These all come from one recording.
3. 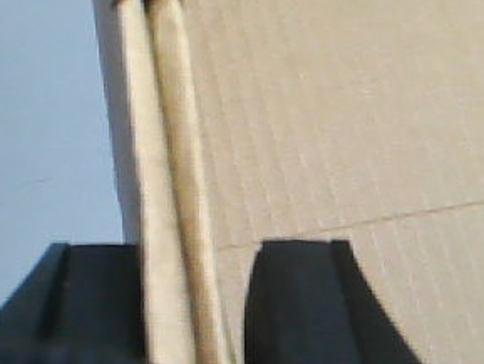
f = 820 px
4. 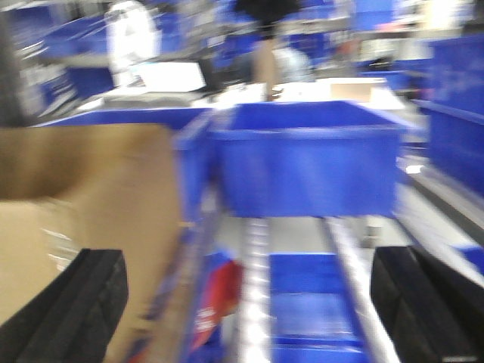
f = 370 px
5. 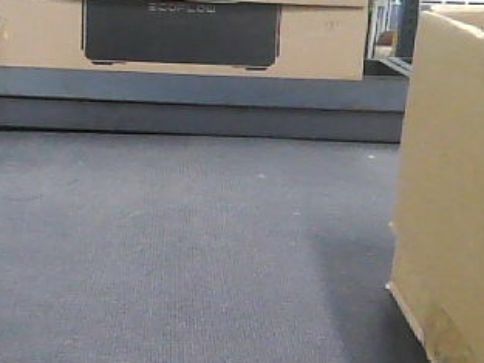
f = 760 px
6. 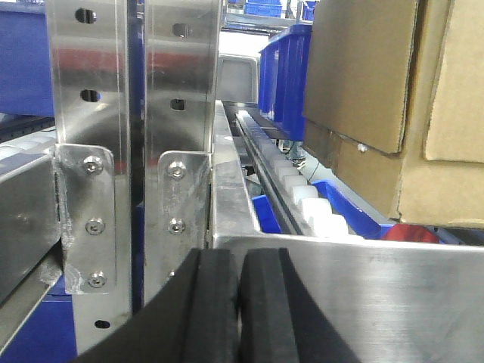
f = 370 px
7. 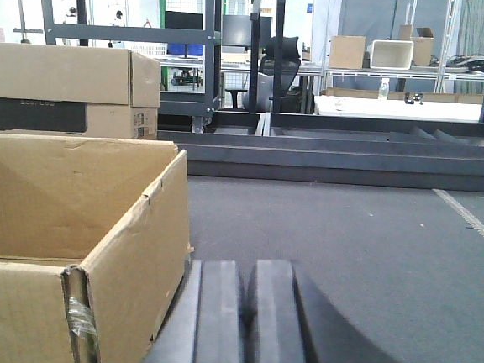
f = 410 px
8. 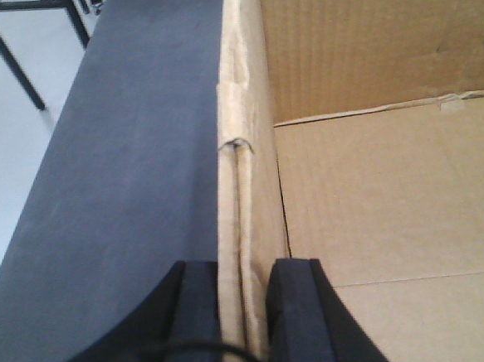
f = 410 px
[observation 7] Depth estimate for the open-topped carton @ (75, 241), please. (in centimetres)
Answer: 63.2 cm from the camera.
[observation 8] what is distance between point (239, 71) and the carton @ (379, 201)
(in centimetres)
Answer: Approximately 21.6 cm.
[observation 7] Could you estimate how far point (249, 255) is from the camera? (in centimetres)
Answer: About 69.0 cm.
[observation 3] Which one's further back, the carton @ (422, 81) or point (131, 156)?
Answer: I think the carton @ (422, 81).
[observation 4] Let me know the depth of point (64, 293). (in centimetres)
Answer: Around 9.8 cm.
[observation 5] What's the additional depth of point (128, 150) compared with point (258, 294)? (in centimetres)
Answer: The gap is 35.2 cm.
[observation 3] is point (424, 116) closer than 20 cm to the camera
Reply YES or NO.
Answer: NO.
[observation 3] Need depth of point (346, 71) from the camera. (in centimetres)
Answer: The camera is 32.4 cm from point (346, 71).
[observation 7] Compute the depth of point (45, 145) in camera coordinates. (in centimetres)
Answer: That's 58.1 cm.
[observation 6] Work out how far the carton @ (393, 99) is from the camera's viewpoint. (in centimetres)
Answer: Roughly 28.0 cm from the viewpoint.
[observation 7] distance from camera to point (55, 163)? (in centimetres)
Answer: Around 58.8 cm.
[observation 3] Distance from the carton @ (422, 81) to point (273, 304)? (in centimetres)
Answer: Approximately 24.4 cm.
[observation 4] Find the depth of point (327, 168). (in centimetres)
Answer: Roughly 66.2 cm from the viewpoint.
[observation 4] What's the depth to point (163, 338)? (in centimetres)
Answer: Maybe 38.7 cm.
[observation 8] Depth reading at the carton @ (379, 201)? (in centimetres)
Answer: Roughly 30.8 cm from the viewpoint.
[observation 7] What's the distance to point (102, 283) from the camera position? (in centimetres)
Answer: I'd estimate 29.8 cm.
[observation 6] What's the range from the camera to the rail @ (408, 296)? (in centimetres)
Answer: Its depth is about 17.7 cm.
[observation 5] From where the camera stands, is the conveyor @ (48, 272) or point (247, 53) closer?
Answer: The conveyor @ (48, 272), I think.
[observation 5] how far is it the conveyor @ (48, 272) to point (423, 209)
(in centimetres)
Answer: About 26.6 cm.
